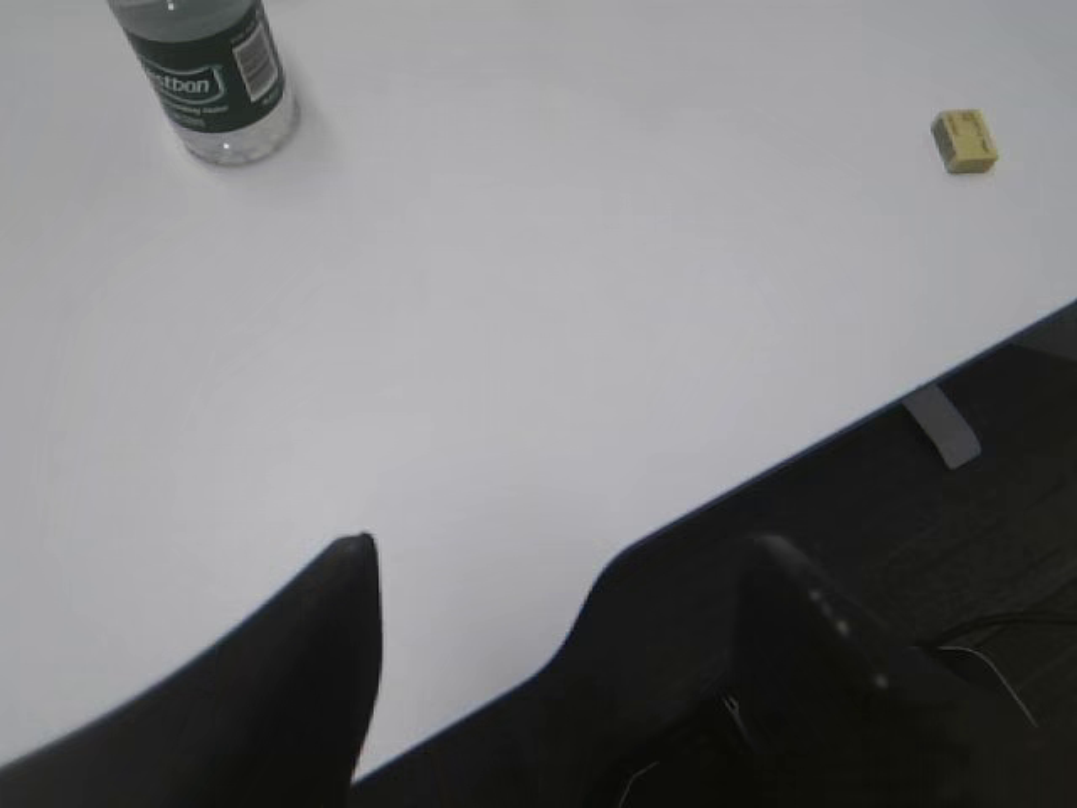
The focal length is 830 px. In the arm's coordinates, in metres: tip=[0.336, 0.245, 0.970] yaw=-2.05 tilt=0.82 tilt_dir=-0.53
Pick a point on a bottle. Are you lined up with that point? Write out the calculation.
Bottle: pixel (207, 51)
Going straight down, the gripper lands at: (496, 753)
Error right in the picture: about -0.133 m
Error up in the picture: about 0.248 m
Picture right, in the arm's axes = (cos(yaw), sin(yaw)) = (cos(-2.05), sin(-2.05)) = (-0.461, -0.887)
Picture up, in the arm's axes = (-sin(yaw), cos(yaw)) = (0.887, -0.461)
Move = error right * picture right + error up * picture up = -0.133 * (-0.461, -0.887) + 0.248 * (0.887, -0.461) = (0.281, 0.004) m
New position = tip + move = (0.336, 0.245) + (0.281, 0.004) = (0.617, 0.249) m
Distance to move = sqrt(0.281^2 + 0.004^2) = 0.281 m
Lined up (within 0.02 m)? 0.281 >= 0.02, so no
